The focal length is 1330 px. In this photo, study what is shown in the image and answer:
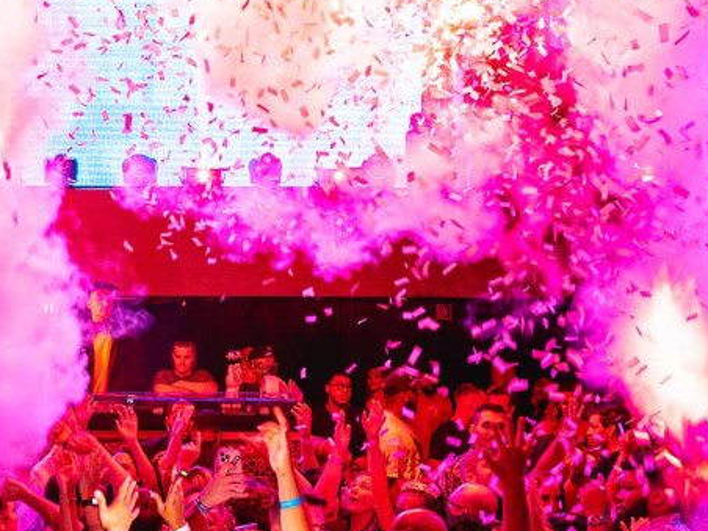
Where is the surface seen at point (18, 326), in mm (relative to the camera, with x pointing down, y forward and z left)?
(396, 8381, 2162)

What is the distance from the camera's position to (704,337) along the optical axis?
850 centimetres

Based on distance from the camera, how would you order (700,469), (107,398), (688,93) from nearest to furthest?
1. (700,469)
2. (107,398)
3. (688,93)

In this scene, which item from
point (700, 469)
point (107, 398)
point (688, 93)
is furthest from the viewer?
point (688, 93)

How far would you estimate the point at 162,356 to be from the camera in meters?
9.47

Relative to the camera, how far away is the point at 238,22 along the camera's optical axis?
783cm

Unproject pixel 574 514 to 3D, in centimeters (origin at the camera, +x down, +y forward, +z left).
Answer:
(101, 559, -87)

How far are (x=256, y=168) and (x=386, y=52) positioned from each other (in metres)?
1.03

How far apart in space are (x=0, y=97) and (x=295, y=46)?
1.90 metres

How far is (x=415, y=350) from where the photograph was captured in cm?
908

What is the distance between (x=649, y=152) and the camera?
845 cm

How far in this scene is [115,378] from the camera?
30.4 feet

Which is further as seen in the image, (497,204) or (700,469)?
(497,204)

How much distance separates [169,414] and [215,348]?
137 centimetres

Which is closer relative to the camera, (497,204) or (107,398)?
(107,398)

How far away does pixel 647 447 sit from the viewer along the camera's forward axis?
270 inches

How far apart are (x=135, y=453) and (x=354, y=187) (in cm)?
364

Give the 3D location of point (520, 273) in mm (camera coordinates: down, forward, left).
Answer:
(51, 8961, -1069)

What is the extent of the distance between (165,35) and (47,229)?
5.19ft

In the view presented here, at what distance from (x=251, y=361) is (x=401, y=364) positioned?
1.08 meters

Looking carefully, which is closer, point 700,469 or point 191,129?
point 700,469

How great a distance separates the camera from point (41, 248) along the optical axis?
8.50 m

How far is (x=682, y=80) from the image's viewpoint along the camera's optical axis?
8401 millimetres
